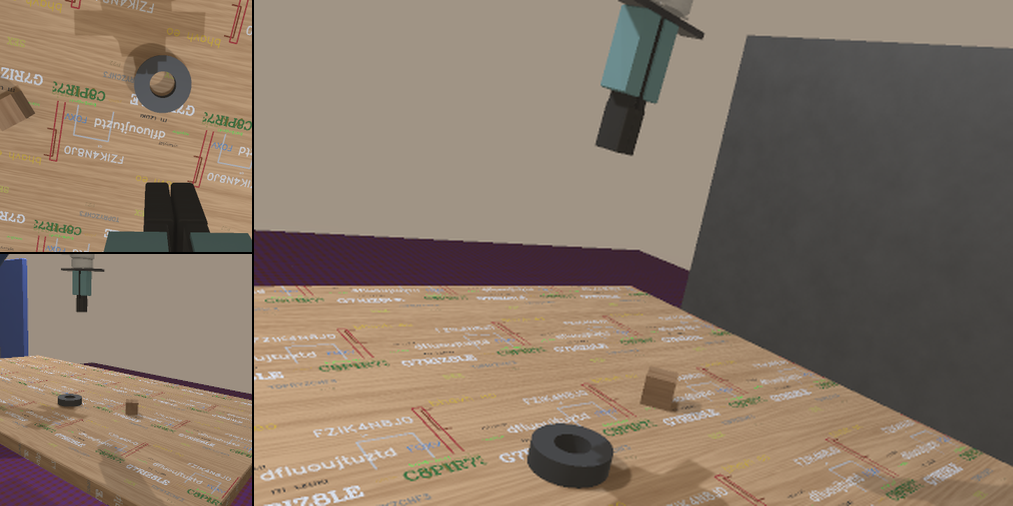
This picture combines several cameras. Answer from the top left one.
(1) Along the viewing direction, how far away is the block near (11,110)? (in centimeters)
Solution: 37.4 centimeters.
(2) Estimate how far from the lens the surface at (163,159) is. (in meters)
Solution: 0.414 meters.
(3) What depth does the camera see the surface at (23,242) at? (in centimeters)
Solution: 45.3 centimeters.
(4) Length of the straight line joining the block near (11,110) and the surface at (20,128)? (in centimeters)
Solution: 4.5 centimeters.
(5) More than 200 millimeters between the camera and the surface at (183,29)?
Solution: Yes.
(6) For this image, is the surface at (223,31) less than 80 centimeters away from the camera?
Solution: Yes.
